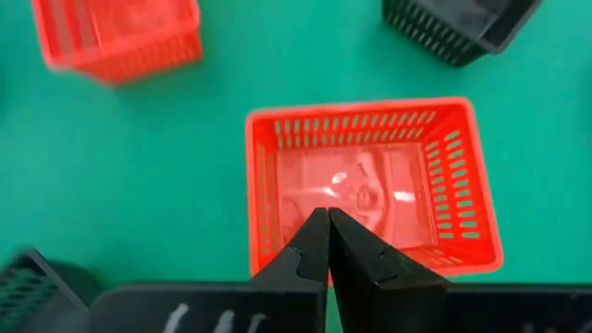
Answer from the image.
[INFO] forward gap from the gripper tips along the tool axis to the black basket @ (463, 29): 143 mm
[INFO] TCP aim correction toward the black basket @ (463, 29): Right: 110 mm, up: 74 mm
